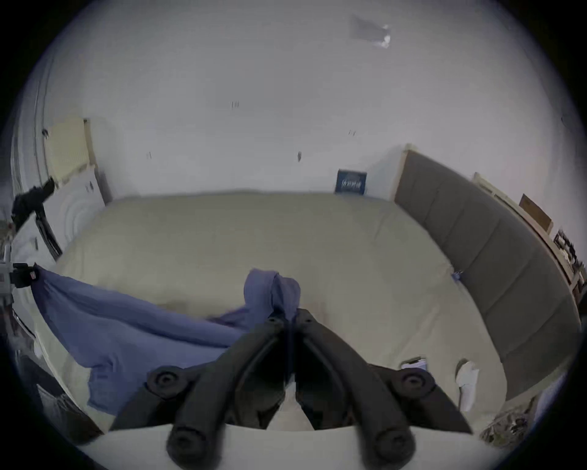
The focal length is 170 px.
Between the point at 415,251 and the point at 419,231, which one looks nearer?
the point at 415,251

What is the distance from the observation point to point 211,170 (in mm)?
898

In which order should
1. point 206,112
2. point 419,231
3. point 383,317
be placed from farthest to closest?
point 206,112, point 419,231, point 383,317

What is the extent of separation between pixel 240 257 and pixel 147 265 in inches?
13.41

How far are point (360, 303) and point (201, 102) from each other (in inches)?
44.30

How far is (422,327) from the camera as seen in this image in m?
0.322

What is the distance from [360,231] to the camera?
651 mm

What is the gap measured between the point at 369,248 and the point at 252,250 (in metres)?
0.394

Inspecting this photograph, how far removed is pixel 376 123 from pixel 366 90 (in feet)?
0.644

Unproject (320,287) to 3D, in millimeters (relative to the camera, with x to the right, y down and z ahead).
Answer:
(72, 137, 444)

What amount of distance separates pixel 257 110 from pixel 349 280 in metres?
0.866

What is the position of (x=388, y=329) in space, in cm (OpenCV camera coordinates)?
(22.7, 22.4, 33.8)

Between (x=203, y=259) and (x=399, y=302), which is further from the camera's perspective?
(x=203, y=259)

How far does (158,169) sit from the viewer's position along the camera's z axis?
855 millimetres

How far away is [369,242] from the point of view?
59.3 cm

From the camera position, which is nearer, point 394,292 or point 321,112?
point 394,292

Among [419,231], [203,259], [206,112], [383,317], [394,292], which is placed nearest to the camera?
[383,317]

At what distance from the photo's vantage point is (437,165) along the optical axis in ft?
1.771

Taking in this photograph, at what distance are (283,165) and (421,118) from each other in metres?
0.888

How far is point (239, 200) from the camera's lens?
0.853 meters

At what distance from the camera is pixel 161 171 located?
0.867 meters

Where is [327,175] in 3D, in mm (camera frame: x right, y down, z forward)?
(190, -338, 935)

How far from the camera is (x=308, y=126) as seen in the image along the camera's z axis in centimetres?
77.9
